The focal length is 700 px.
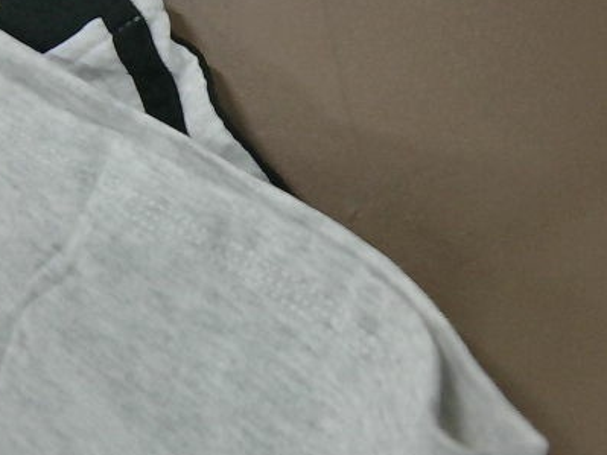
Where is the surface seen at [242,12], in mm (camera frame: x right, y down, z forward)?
(-17, -61, 197)

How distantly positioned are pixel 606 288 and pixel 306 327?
0.078m

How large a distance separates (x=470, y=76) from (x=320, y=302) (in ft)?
0.237

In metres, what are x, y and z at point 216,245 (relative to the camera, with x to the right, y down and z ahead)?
(-0.024, 0.005, 0.193)

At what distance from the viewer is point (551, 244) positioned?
0.183 m

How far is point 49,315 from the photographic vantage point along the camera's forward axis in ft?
0.676

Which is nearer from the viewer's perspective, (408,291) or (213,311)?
(408,291)

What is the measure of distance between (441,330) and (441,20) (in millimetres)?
83

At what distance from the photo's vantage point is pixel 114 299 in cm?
20.1

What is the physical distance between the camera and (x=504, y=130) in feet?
0.604

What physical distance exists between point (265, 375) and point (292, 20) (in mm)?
98

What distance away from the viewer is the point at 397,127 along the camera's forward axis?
19.0 centimetres

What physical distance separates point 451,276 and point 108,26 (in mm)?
120

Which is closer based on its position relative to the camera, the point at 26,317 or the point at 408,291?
the point at 408,291

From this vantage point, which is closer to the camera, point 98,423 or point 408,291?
point 408,291

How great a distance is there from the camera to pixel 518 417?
166 millimetres

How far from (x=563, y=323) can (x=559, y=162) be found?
0.042 m

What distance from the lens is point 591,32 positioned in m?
0.180

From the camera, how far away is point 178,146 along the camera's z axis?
195mm

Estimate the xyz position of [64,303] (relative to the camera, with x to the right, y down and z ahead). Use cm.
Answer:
(-6.8, 2.2, 20.5)

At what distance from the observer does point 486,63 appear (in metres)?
0.185
